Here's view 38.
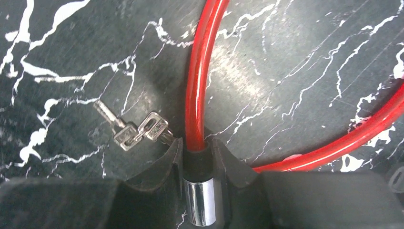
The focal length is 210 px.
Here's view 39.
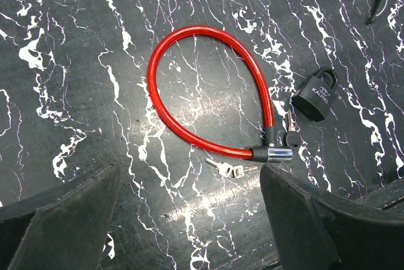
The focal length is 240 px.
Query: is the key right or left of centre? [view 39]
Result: Right
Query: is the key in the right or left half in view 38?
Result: Left
